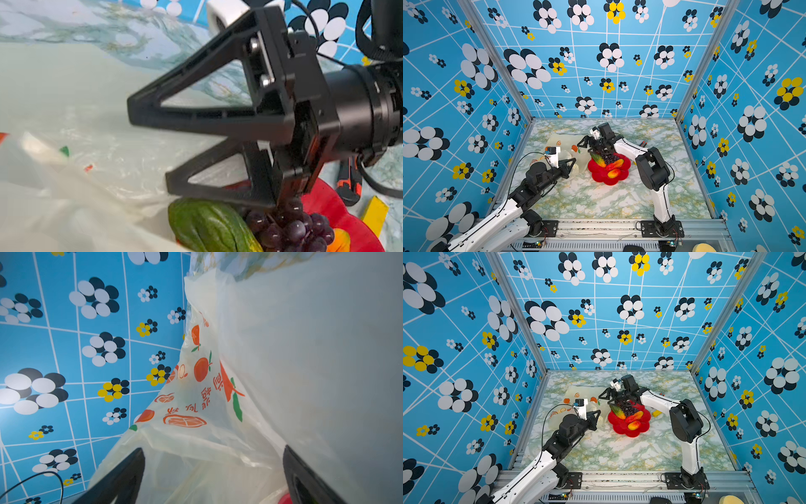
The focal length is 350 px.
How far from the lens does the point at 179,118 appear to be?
0.585 feet

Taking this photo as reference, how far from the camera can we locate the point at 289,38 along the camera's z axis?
19.8 cm

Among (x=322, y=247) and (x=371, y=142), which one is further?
(x=322, y=247)

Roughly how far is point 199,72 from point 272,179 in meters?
0.09

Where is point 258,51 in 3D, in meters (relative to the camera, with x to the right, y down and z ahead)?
(0.031, -0.035, 0.181)

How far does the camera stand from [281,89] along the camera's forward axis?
16.3cm

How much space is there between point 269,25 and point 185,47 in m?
0.38

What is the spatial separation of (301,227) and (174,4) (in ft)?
1.45

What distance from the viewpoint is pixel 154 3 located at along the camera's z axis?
2.012 feet

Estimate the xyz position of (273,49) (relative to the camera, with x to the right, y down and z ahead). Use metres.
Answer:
(0.037, -0.035, 0.174)

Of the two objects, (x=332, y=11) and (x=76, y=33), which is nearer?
(x=76, y=33)

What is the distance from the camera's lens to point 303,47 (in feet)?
0.64

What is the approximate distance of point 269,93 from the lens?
16.5cm

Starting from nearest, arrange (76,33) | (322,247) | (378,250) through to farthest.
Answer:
(322,247)
(378,250)
(76,33)

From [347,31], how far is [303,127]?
0.66 m

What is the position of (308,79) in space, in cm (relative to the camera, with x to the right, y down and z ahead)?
(5.8, -2.4, 18.4)

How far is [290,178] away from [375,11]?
0.375 ft

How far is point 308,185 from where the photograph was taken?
22.6 cm

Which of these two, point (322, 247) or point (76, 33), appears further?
point (76, 33)

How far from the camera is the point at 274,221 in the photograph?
1.002 feet

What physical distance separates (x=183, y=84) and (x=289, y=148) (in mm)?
78

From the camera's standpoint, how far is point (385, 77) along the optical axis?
20.7 centimetres

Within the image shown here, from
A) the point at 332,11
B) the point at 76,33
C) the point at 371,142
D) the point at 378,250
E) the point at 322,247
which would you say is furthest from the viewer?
the point at 332,11
